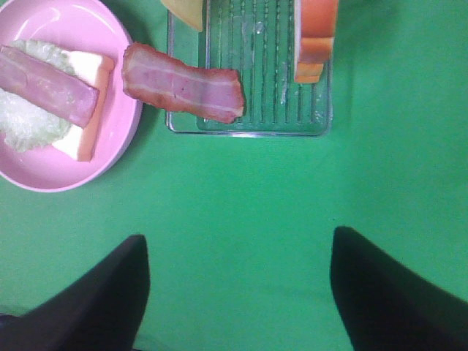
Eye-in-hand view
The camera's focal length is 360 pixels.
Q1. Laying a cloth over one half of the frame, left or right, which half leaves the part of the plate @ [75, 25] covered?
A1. left

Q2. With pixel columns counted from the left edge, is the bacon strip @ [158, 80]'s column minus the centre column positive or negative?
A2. negative

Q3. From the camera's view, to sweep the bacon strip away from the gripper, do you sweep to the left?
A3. yes

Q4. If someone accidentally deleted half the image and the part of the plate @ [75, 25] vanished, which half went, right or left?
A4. left

